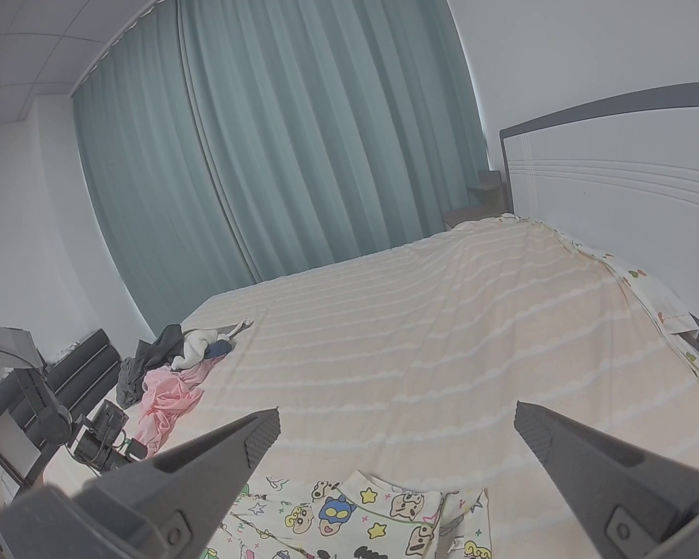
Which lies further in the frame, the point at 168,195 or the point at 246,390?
the point at 168,195

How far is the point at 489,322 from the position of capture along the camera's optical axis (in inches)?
17.24

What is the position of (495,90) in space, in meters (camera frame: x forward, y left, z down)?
(0.907, -0.663, -0.918)

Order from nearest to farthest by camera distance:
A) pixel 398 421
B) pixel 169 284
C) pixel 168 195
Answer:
pixel 398 421
pixel 168 195
pixel 169 284

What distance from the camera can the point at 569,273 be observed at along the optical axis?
1.289 ft

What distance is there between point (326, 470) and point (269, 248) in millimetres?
1598

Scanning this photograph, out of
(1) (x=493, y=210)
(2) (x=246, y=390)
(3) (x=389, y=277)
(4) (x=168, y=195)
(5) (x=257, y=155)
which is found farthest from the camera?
(4) (x=168, y=195)

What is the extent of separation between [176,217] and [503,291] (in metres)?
2.180

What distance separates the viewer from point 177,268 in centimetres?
195.3

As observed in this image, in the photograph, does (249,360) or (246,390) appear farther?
(249,360)

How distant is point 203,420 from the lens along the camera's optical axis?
0.550m

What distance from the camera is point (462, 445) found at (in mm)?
294

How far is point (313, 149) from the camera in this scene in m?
1.451

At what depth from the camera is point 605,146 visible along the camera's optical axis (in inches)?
14.87

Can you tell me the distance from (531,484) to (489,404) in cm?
13.6

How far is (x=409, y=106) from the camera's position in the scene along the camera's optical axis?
1291 millimetres

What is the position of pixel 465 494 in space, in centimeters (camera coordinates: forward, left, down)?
(22.9, -13.2, 26.7)

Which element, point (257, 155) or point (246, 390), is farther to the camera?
point (257, 155)

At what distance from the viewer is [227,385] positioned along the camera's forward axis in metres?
0.659

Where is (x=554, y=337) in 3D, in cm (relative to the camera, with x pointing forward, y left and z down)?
(31.5, -32.4, 9.4)

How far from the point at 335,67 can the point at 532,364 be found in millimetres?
1708

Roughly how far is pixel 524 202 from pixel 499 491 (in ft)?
3.703

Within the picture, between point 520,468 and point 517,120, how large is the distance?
119.1cm
